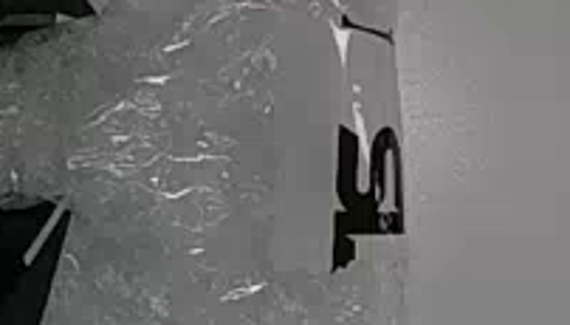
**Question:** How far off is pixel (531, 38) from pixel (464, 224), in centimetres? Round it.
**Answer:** It's about 7 cm.

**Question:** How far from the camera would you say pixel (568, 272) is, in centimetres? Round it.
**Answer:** Depth: 20 cm.

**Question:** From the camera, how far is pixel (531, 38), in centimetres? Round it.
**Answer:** 21 cm or so.

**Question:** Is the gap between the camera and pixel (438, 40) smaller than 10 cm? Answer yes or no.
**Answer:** no

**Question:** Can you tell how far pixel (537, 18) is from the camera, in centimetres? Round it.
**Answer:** Around 21 cm.

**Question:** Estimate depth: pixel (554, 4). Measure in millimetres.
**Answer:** I'd estimate 213 mm.

